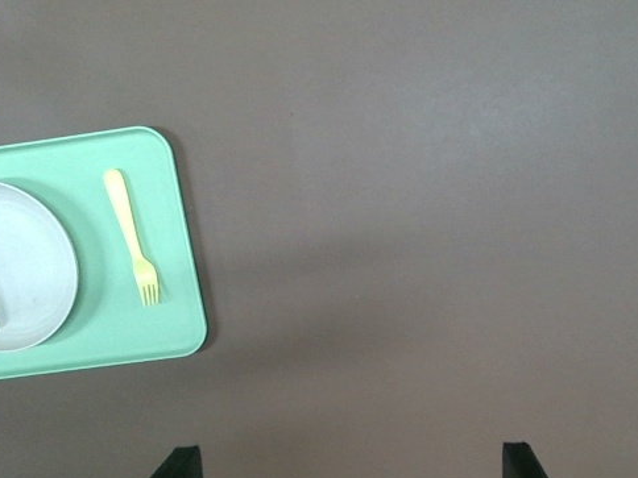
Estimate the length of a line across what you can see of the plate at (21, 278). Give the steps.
True size ~ 18.7 cm
Edges: (20, 190), (20, 349)
Size in the image = 349 - 190 = 159 px
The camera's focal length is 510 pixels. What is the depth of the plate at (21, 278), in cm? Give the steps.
Depth = focal length * true size / size in the image = 510 * 18.7 / 159 = 60.0 cm
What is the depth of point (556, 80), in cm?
54.4
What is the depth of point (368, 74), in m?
0.548
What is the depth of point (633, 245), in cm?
57.2
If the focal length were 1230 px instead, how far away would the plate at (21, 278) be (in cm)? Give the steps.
Depth = focal length * true size / size in the image = 1230 * 18.7 / 159 = 144.7 cm
